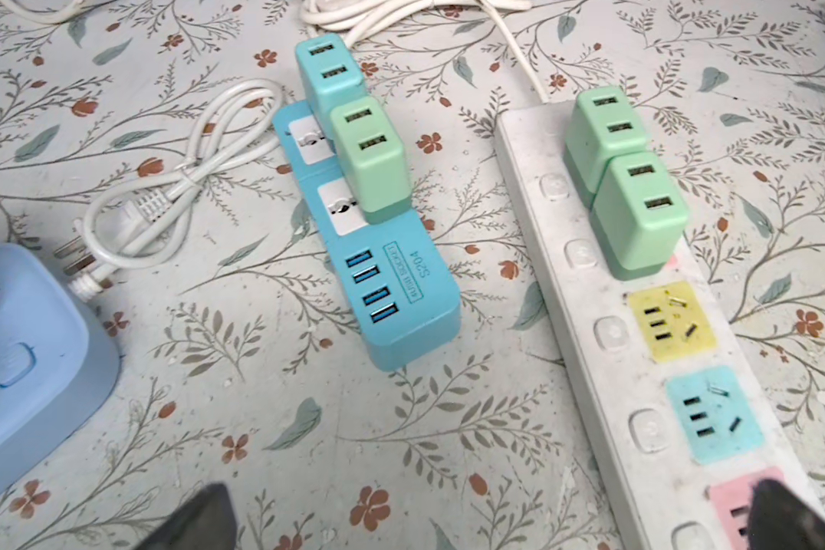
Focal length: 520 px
If this shot were printed on clear film and looked at from the front, would the white power strip at pixel (629, 315) appear on the left or right of the blue power strip at pixel (371, 234)?
Right.

If the image were rotated 90 degrees counterclockwise, would the white power strip at pixel (629, 315) be below or above the blue power strip at pixel (371, 234)?
Above.

